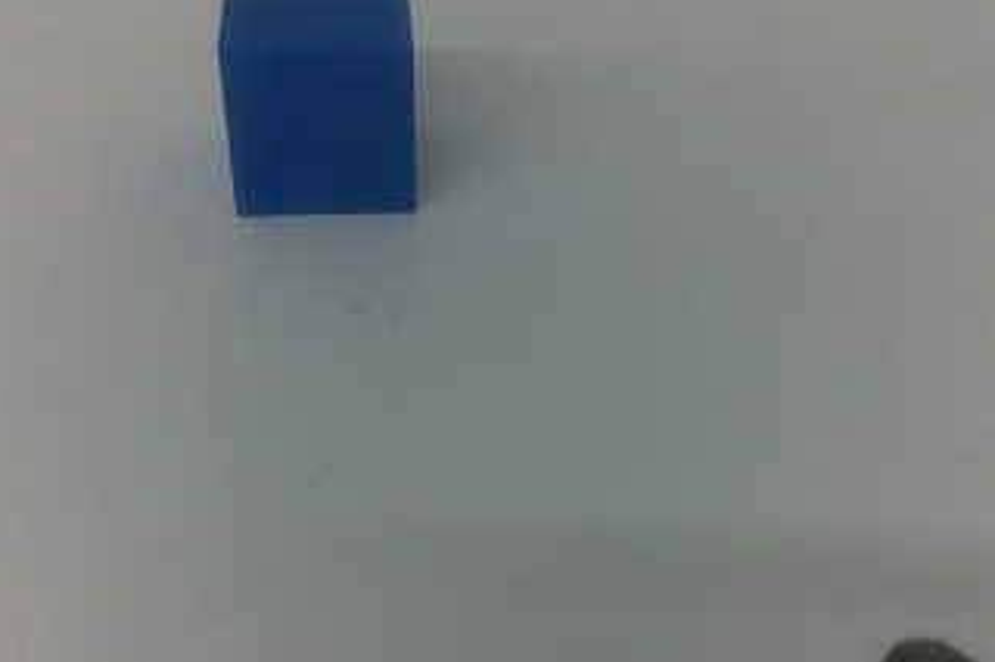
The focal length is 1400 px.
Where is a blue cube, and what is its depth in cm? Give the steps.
Position in the image: (312, 17)
Opposite edges: (225, 90), (411, 90)
Size in pixels = 411 − 225 = 186 px
Actual size ≈ 4.9 cm
Depth = focal length × actual size / size in pixels = 1400 × 4.9 / 186 = 36.9 cm
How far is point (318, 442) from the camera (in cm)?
32.2
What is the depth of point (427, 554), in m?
0.295
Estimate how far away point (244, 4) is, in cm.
38.1
